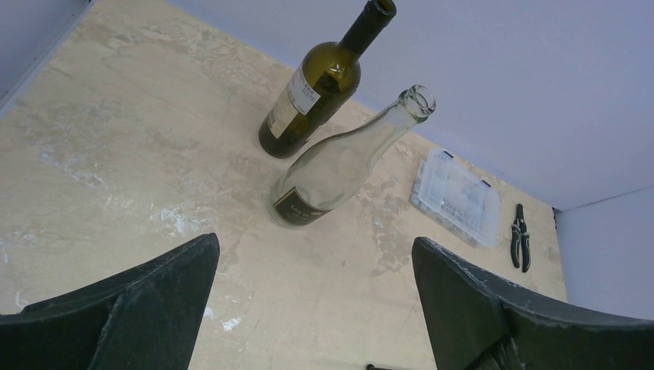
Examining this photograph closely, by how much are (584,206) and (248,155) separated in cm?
91.3

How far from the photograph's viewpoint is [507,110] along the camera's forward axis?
653 millimetres

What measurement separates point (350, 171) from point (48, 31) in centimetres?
45.4

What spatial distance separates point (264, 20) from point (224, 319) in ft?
1.561

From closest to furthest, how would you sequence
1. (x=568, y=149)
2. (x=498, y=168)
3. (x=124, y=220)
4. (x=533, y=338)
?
(x=533, y=338) → (x=124, y=220) → (x=568, y=149) → (x=498, y=168)

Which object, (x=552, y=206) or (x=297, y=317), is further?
(x=552, y=206)

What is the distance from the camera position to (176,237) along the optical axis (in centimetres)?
43.0

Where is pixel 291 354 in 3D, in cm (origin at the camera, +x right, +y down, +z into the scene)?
(-5.3, 22.7, 44.8)

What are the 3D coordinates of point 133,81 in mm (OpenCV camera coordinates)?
(-284, -151, 474)

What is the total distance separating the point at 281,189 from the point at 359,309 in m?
0.231

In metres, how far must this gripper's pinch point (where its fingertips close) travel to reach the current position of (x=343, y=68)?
0.286

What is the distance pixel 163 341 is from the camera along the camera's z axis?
0.099 m

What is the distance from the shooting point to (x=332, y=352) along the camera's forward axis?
18.78 inches

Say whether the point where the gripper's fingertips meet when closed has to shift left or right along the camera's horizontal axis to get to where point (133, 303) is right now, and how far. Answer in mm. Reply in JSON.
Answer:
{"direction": "left", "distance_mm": 43}

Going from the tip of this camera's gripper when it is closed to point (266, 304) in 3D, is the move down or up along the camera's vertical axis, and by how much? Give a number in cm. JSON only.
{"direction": "down", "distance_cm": 13.7}

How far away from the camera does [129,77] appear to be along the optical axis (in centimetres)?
47.2

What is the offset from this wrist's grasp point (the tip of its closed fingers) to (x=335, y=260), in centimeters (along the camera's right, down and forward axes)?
(1.5, 9.3, 38.3)

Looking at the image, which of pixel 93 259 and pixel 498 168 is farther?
pixel 498 168

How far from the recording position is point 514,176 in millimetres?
832

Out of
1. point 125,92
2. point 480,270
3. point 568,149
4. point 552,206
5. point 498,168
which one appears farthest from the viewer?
point 552,206

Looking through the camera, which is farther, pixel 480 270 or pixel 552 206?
pixel 552 206

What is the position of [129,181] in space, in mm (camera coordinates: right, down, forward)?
(-260, -6, 426)

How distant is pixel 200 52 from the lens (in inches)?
21.45

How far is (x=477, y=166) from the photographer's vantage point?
80.9 cm

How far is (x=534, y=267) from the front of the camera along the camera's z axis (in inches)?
30.78

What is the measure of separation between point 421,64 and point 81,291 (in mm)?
611

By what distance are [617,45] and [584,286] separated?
1.975 feet
